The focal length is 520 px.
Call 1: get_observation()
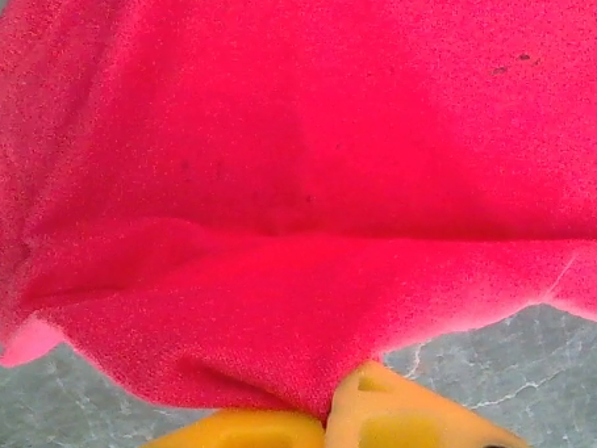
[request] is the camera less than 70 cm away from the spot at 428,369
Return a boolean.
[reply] True
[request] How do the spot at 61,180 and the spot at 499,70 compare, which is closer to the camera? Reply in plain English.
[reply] The spot at 61,180, by the look of it.
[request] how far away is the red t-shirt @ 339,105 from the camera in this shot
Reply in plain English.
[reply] About 22.6 cm from the camera.
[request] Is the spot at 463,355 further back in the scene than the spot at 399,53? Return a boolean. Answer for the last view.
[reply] True
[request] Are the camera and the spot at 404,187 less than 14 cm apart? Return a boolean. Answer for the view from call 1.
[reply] False
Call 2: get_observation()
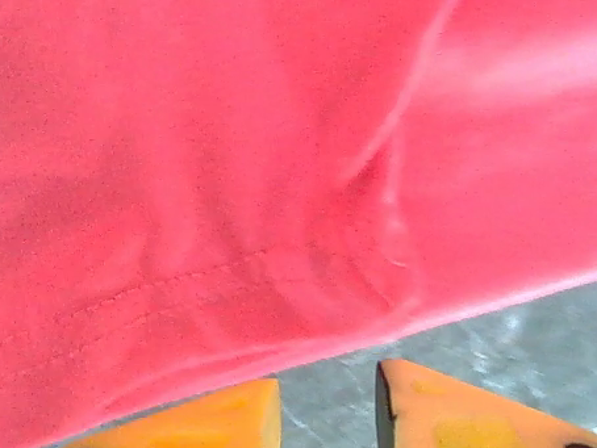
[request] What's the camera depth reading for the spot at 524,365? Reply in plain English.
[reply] It's roughly 13.9 cm from the lens.
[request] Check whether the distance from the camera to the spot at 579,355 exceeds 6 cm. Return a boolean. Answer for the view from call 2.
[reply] True
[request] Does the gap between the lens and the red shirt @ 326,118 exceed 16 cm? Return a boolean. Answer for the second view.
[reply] False
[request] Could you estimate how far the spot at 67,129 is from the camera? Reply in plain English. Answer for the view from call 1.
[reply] About 20.5 cm from the camera.
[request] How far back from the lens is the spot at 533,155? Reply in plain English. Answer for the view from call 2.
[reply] I'd say 11.5 cm.
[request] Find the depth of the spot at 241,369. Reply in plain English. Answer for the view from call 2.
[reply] It's about 13.1 cm away.
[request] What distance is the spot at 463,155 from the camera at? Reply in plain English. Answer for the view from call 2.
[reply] Close to 11.4 cm.
